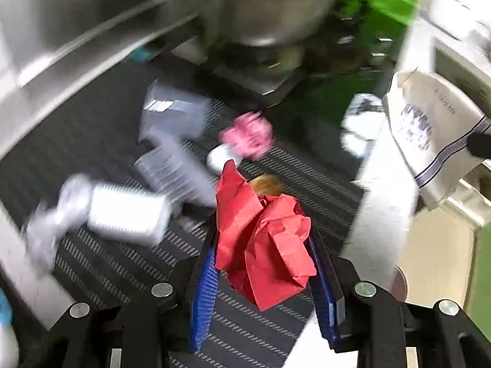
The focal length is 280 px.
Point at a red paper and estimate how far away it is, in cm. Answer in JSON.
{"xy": [263, 254], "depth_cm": 9.5}
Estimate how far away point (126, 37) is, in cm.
41.9
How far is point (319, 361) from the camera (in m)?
0.221
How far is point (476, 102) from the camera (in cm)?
100.3
